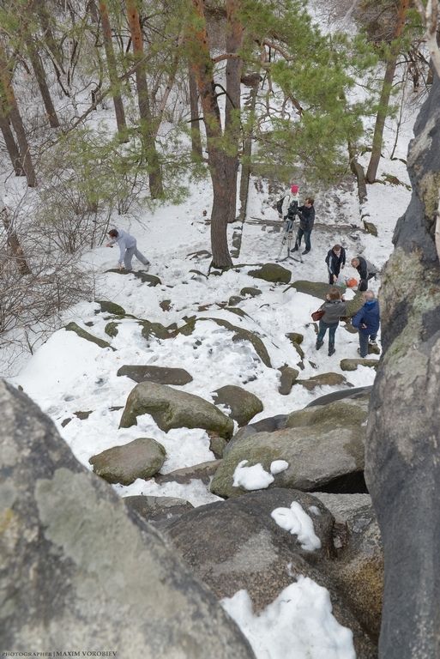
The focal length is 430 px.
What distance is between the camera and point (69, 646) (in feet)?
4.72

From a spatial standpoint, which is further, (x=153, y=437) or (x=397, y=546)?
(x=153, y=437)

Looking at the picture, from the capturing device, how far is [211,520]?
10.5ft

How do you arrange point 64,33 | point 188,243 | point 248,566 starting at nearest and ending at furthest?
point 248,566
point 64,33
point 188,243

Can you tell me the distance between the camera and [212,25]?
44.7 feet

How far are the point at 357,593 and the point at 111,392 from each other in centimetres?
466

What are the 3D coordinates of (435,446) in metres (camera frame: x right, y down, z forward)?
(1.17, 0.64, 2.36)

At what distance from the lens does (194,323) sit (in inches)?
324

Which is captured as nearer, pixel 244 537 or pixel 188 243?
pixel 244 537

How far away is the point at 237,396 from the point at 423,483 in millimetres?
4363

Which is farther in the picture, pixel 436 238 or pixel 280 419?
pixel 280 419

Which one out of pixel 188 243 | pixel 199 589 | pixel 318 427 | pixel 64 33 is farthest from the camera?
pixel 188 243

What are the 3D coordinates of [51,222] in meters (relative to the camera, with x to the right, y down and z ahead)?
(-4.44, -2.81, 11.42)

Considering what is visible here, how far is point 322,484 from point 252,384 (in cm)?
298

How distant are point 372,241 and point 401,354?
37.6 ft

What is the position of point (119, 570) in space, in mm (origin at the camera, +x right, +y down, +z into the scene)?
(-362, 869, 1568)

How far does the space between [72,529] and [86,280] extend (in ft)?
30.2

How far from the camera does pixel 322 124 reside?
6652 millimetres

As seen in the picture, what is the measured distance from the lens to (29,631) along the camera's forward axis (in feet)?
4.64

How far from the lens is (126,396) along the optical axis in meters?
6.59

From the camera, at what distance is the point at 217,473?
4.71 metres

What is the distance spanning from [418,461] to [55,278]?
8.16 meters

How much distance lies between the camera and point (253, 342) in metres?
7.73
